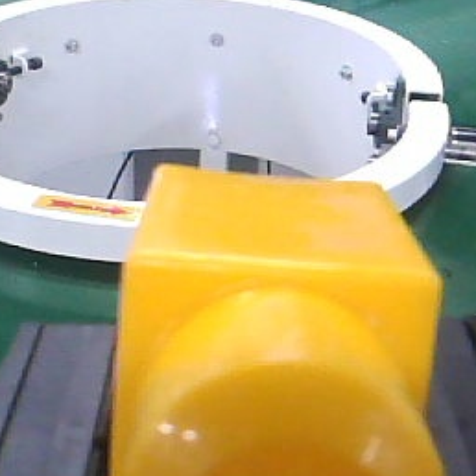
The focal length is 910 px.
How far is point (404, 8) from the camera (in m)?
1.374
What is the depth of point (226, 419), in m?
0.082
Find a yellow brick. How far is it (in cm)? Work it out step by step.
Position in the image: (283, 286)
Opposite edges: (113, 390), (428, 390)
Size in pixels = 428 - 113 = 315 px
Physical size: about 3.3 cm
Distance from the camera = focal length * physical size / size in pixels = 910 * 3.3 / 315 = 9.5 cm
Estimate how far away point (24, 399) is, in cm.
10.0
